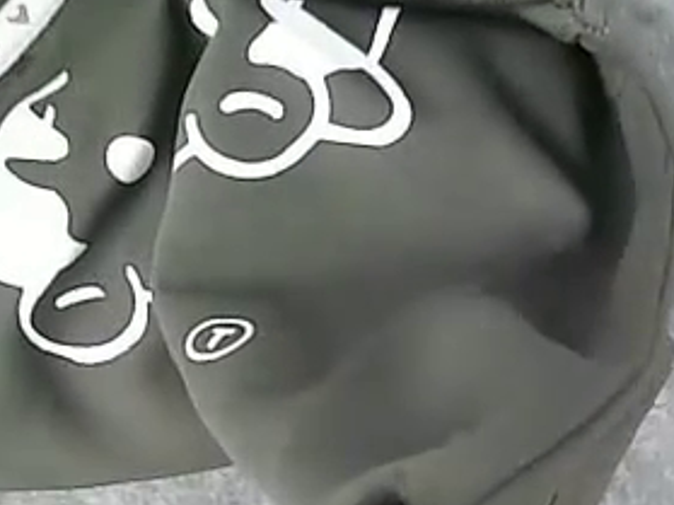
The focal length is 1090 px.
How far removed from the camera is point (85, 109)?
23.8 cm

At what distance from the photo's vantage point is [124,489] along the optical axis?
0.910 ft

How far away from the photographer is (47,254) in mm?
240

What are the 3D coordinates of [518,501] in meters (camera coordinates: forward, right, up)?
(0.131, 0.022, -0.031)

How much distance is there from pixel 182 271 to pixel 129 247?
1.82 inches

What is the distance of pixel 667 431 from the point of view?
27.0cm

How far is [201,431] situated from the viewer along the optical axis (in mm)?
246

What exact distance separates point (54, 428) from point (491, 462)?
137 millimetres

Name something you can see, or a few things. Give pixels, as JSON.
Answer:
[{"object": "olive shirt", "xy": [315, 247]}]

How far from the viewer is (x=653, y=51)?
0.272 meters

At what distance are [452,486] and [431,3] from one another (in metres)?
0.131

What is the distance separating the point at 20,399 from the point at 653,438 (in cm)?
15.1

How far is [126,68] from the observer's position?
0.764 ft

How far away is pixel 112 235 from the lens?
23.9cm

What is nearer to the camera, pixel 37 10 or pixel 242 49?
pixel 242 49

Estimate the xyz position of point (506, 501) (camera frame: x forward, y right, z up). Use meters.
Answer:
(0.130, 0.020, -0.030)
